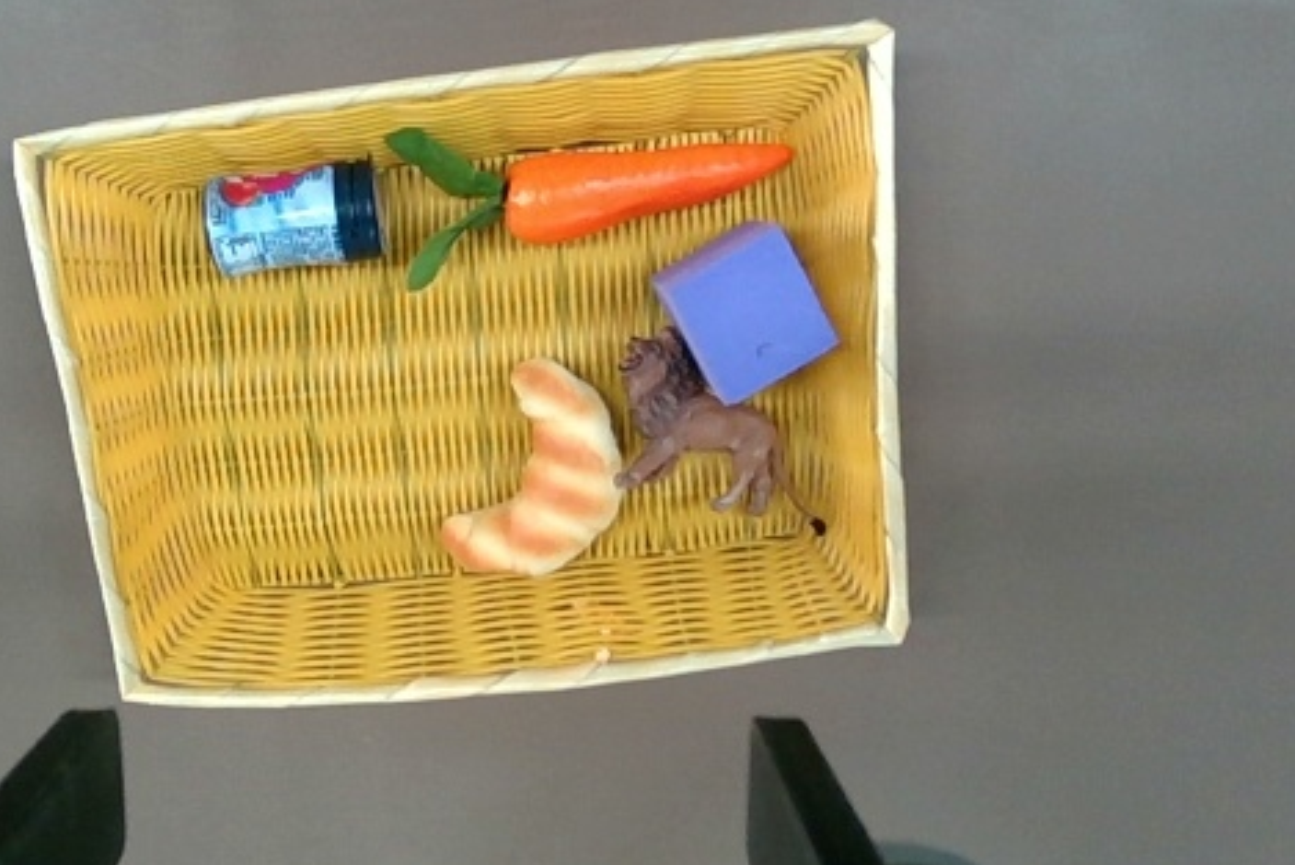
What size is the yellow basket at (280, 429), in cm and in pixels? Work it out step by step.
True span ≈ 37.9 cm
Edge pixels: (74, 434), (893, 332)
Span in pixels = √((893 − 74)² + (434 − 332)²) = 825 px
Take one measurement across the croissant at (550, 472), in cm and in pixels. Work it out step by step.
True span ≈ 10.3 cm
Edge pixels: (505, 571), (590, 388)
Span in pixels = √((590 − 505)² + (571 − 388)²) = 202 px
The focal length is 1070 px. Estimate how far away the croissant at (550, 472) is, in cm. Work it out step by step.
Distance = focal length × true span / span in pixels = 1070 × 10.3 / 202 = 54.6 cm
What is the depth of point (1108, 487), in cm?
56.4
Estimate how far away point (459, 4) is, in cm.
51.7
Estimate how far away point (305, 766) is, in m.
0.597
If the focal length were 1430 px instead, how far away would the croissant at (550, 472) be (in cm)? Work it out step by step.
Distance = focal length × true span / span in pixels = 1430 × 10.3 / 202 = 72.9 cm
